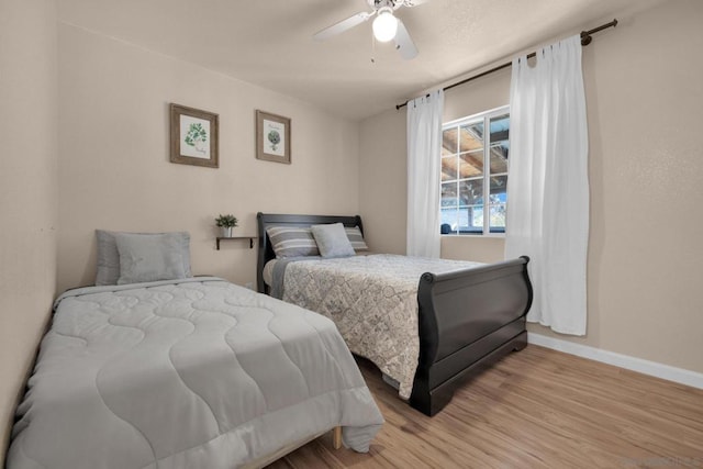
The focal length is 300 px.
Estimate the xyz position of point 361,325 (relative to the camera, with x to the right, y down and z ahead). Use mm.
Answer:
(69, 599, 2002)

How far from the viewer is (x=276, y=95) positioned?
3430mm

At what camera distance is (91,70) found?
2.36 metres

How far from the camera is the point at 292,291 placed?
270 centimetres

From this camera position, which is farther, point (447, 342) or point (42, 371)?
point (447, 342)

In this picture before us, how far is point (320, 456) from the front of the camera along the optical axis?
136 cm

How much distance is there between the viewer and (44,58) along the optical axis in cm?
154

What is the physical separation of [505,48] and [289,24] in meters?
1.81

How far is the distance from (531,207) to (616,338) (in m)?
1.16

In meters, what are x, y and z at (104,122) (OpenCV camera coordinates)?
(-1.96, -0.89, 2.42)

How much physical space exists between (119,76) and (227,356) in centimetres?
266

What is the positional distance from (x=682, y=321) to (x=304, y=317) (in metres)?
2.50

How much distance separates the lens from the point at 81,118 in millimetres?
2320

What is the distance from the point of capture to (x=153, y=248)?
2.34m

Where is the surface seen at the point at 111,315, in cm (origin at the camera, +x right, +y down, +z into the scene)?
(-112, 38, 143)

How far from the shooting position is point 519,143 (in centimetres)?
268

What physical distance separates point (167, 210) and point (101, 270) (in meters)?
0.70

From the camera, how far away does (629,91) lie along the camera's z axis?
2211 millimetres

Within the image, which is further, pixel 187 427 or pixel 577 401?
pixel 577 401

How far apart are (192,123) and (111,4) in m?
0.94

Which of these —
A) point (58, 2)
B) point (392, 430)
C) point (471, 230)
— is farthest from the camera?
point (471, 230)

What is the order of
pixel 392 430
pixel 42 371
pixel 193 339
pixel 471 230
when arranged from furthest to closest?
pixel 471 230, pixel 392 430, pixel 193 339, pixel 42 371

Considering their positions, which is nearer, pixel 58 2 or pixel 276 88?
pixel 58 2
